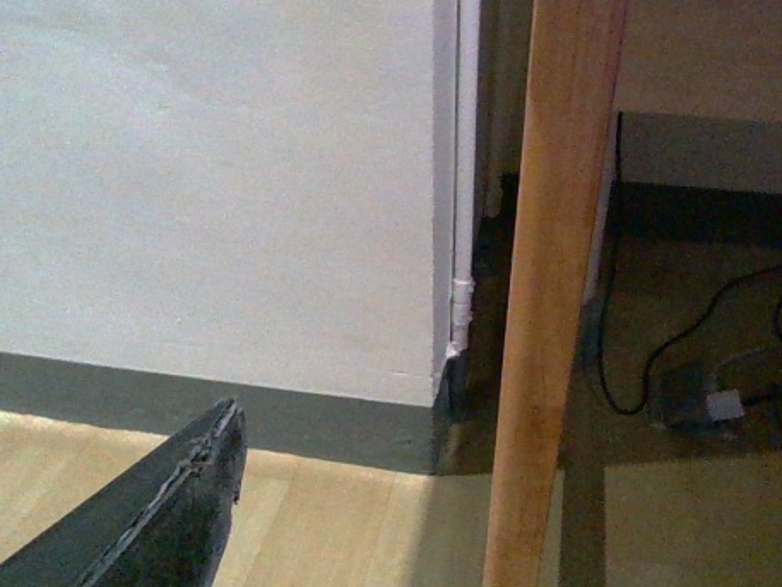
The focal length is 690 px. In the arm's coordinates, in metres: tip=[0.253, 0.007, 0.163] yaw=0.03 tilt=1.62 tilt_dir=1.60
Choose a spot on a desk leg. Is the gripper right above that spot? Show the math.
Desk leg: at (553, 259)
Spot straight below the gripper: below the picture
Offset right in the picture ≈ 0.047 m
Offset up in the picture ≈ 0.237 m
Picture right, in the arm's axes = (cos(yaw), sin(yaw)) = (cos(0.03), sin(0.03)) = (1.000, 0.030)
Picture up, in the arm's axes = (-sin(yaw), cos(yaw)) = (-0.030, 1.000)
Move = offset right · picture right + offset up · picture up = 0.047 · (1.000, 0.030) + 0.237 · (-0.030, 1.000) = (0.040, 0.238) m
New position = tip + move = (0.253, 0.007) + (0.040, 0.238) = (0.293, 0.245) m
Distance to move = √(0.040² + 0.238²) = 0.241 m
Lined up (within 0.02 m)? 0.241 ≥ 0.02, so no
